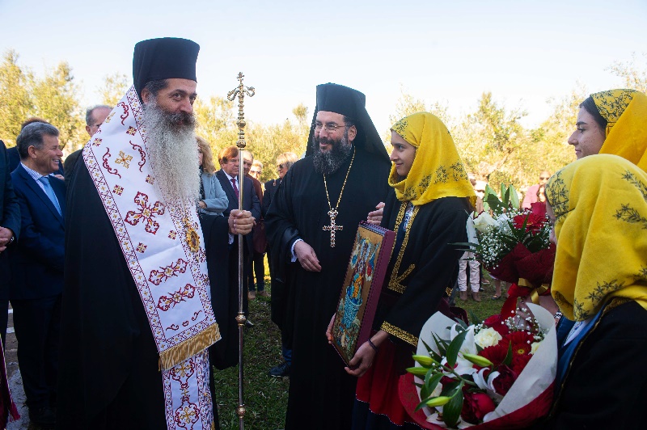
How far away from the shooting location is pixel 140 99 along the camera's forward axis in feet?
8.29

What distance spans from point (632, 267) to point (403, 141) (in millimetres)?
1628

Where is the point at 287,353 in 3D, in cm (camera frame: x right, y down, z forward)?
(-39, 150, 482)

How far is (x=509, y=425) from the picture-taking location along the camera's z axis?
4.52 feet

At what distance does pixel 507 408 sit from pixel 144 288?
176 centimetres

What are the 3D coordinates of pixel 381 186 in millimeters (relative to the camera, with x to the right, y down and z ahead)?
(469, -233, 3621)

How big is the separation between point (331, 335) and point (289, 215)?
1.22 metres

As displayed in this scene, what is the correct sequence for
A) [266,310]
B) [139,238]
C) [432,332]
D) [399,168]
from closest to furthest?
[432,332]
[139,238]
[399,168]
[266,310]

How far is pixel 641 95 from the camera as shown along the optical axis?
2.49 meters

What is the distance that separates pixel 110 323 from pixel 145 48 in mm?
1536

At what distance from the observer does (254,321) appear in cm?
679

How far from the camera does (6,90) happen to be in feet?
92.9

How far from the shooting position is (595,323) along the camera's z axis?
52.9 inches

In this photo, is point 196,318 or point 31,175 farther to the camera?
point 31,175

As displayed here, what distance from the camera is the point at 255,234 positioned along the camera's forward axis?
7.13m

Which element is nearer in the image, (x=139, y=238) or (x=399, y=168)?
(x=139, y=238)

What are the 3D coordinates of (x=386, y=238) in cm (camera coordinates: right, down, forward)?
(33, 13, 234)

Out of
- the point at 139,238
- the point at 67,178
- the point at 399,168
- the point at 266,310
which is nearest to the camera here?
the point at 139,238

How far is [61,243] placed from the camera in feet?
13.1

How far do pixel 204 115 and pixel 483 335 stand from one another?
29960mm

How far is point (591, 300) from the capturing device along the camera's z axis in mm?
1316

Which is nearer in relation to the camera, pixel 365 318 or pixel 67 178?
pixel 365 318

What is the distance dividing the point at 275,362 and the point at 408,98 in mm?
22832
